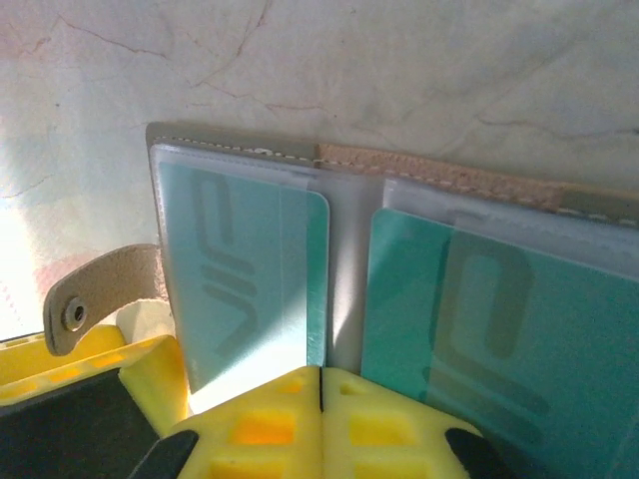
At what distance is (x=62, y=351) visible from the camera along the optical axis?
11.3 centimetres

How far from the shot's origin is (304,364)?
9.7 cm

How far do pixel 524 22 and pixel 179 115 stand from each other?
0.085 meters

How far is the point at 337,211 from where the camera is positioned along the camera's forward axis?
78 mm

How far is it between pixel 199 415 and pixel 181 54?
0.279ft

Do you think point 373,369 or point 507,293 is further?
point 373,369

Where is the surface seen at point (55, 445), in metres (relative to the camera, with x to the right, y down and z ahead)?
(-0.064, 0.051, 0.096)

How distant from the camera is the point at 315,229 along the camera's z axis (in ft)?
0.270

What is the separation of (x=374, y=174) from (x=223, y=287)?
0.186 feet

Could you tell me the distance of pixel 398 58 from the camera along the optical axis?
2.60 inches

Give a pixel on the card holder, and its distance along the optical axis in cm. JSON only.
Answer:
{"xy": [339, 259], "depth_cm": 8.1}

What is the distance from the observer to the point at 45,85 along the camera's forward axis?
15.1 centimetres

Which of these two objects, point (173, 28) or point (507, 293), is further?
point (173, 28)

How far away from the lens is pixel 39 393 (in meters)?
0.100

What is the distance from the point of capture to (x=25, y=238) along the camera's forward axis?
228 millimetres

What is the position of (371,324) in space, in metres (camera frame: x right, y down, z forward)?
(0.012, 0.017, 0.080)

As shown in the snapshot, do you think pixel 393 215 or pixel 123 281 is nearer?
pixel 393 215

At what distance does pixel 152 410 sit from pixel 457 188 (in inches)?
4.16
